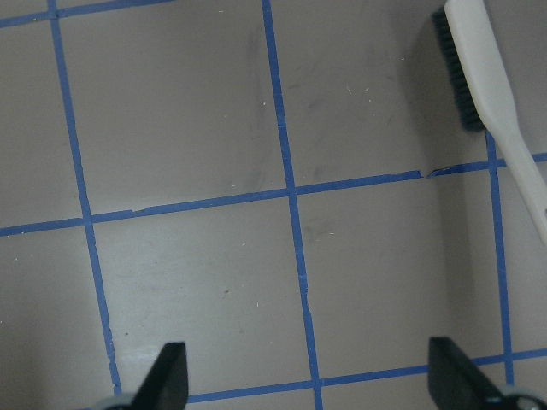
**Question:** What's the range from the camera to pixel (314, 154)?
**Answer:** 467 mm.

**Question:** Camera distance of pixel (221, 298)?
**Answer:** 483 mm.

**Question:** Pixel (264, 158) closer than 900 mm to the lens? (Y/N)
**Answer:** Y.

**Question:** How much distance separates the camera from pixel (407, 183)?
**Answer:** 469 mm.

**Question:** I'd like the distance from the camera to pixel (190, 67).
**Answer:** 458 mm.

